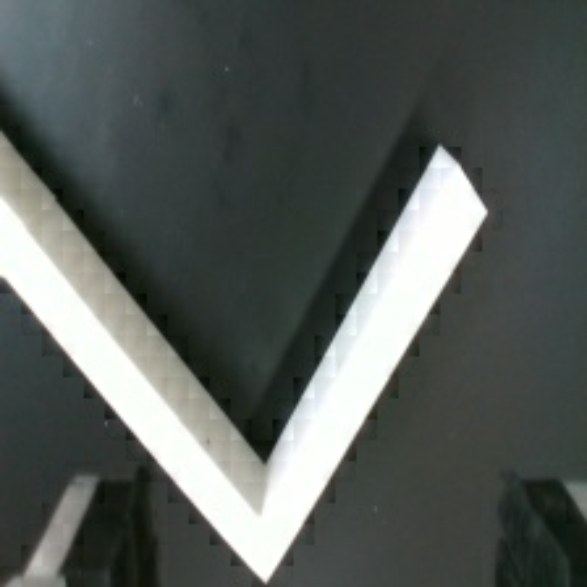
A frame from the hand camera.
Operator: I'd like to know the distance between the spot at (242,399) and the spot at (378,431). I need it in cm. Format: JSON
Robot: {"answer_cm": 9}
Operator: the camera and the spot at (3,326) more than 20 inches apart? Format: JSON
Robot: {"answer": false}
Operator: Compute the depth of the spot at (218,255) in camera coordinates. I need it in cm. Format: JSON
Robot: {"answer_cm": 24}
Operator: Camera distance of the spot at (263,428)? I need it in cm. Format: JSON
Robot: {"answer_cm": 26}
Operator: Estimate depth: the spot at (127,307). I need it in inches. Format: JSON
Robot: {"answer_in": 9}
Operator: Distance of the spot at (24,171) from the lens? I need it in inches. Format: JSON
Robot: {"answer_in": 9}
